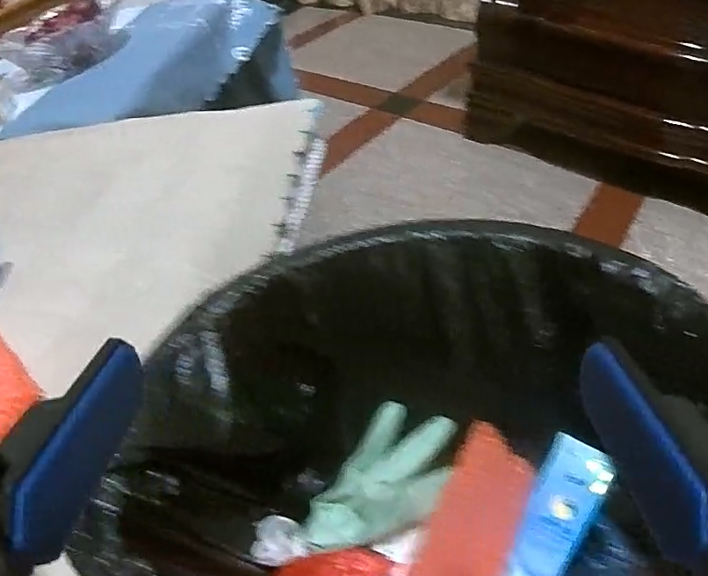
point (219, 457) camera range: 28.7 centimeters
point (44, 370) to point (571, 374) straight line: 35.5 centimeters
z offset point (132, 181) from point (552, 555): 19.8 centimeters
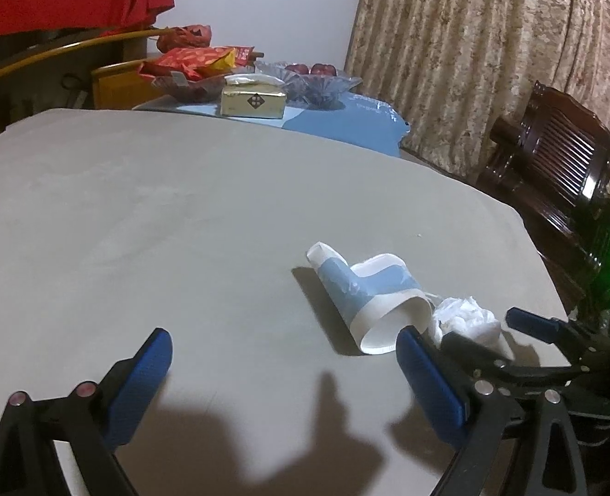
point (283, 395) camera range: 14.4 centimeters
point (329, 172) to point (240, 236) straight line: 16.7 centimeters
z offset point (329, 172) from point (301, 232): 9.6 centimeters
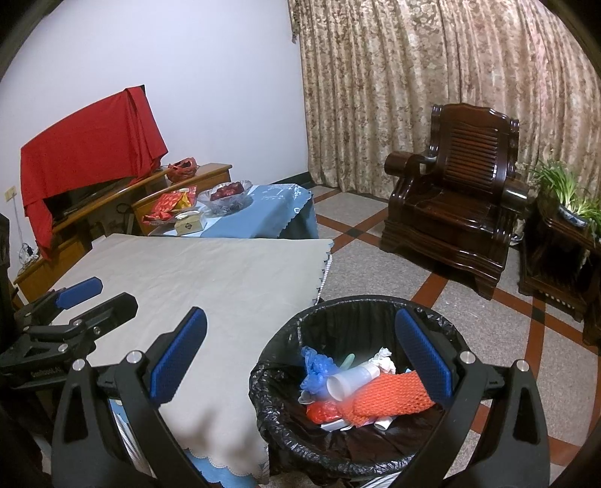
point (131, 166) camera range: 119.7 centimeters
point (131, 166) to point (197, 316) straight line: 167.9 centimeters
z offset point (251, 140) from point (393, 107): 45.4 centimeters
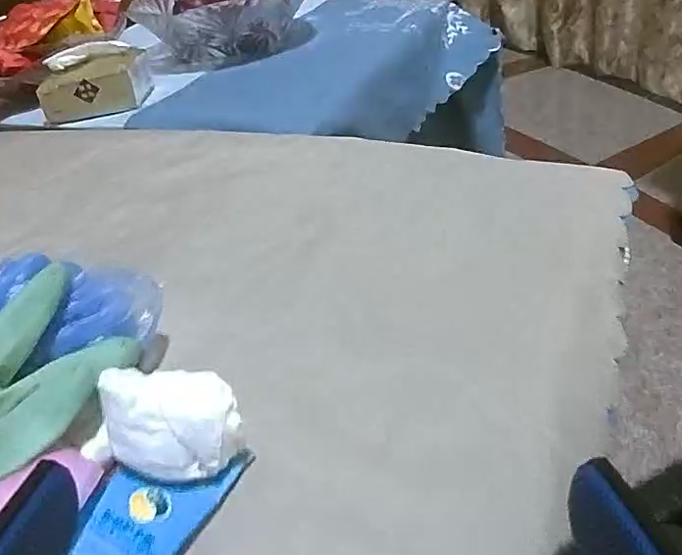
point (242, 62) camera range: 73.2 centimeters
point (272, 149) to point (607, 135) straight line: 139.6 centimeters
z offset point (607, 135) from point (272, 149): 108.7 centimeters
